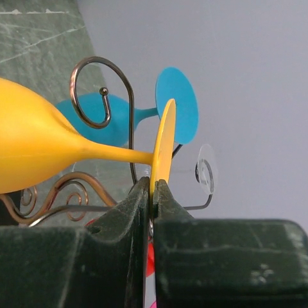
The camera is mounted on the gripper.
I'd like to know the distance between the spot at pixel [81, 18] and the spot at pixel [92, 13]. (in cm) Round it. 3
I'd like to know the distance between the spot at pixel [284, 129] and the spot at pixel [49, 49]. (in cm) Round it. 49
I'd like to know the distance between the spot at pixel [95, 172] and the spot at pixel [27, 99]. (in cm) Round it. 46
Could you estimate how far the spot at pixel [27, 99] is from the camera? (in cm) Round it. 15
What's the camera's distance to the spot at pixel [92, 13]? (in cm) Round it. 57
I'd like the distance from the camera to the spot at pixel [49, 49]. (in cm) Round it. 51
